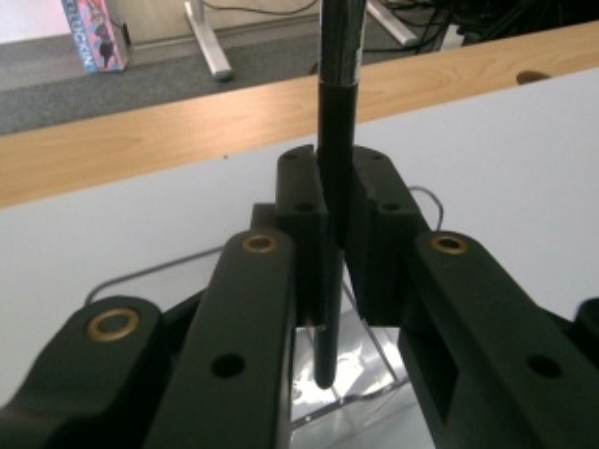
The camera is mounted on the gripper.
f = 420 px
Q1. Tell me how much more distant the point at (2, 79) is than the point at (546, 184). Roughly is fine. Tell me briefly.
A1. About 104 cm further away.

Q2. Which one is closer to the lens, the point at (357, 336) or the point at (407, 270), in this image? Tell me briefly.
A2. The point at (407, 270) is closer to the camera.

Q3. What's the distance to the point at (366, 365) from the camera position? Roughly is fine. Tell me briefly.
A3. 22 cm.

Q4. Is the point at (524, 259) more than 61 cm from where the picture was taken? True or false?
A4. false

